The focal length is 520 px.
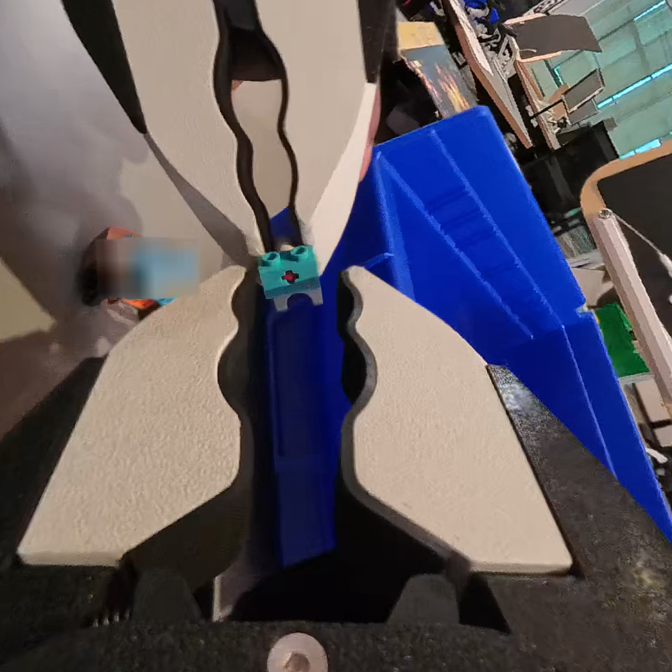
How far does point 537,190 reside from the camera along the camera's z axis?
411.3 cm

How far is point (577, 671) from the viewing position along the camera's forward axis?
0.190 feet

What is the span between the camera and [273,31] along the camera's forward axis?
0.427ft

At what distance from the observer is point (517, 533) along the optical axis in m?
0.071

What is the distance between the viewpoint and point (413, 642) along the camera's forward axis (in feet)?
0.180

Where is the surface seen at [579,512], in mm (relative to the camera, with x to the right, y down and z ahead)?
(32, 23, 74)

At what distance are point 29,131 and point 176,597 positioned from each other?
0.755 ft

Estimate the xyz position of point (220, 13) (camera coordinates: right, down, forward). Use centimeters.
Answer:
(-3.1, -8.5, 12.8)

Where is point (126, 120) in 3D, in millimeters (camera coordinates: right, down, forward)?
(-115, -118, 265)

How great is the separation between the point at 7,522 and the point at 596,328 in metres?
0.463

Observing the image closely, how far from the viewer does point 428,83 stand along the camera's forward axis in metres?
0.498

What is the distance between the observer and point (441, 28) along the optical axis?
3604 millimetres

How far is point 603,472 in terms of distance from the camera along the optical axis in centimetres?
8.0

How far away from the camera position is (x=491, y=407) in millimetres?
89
